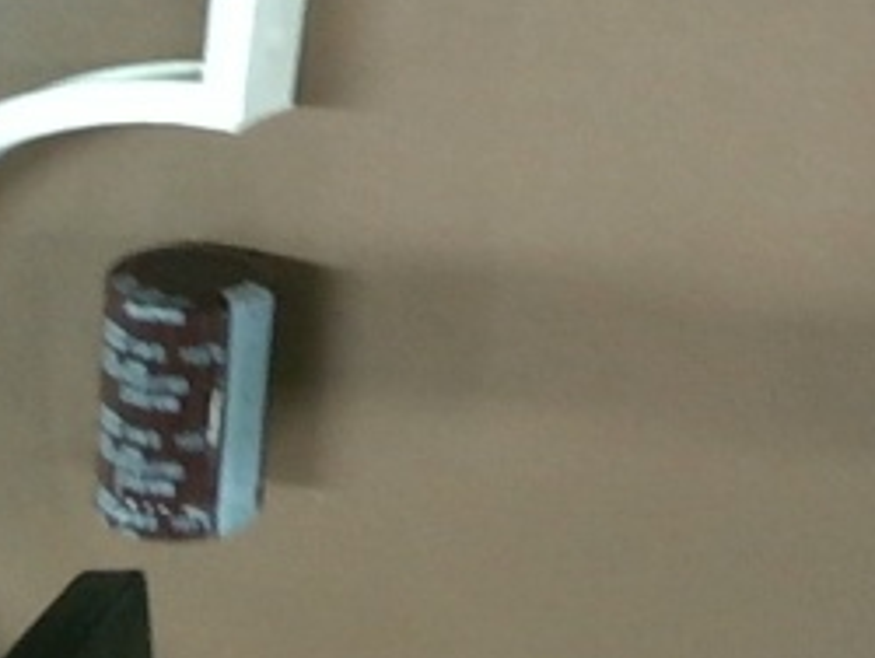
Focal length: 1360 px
width of the capacitor in scene - 28 millimeters
